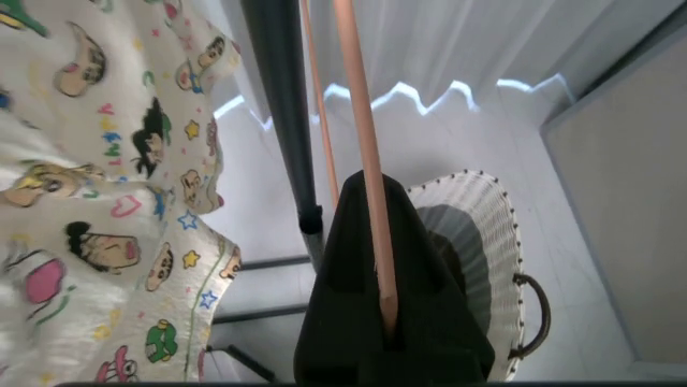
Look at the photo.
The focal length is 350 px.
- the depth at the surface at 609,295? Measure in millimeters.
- ~1075 millimeters
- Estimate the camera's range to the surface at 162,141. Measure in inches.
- ~12 inches
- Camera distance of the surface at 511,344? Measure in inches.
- ~24 inches
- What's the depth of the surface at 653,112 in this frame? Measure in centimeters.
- ~91 centimeters
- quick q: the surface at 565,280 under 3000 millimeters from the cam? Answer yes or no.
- yes
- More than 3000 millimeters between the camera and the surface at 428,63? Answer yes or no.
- no
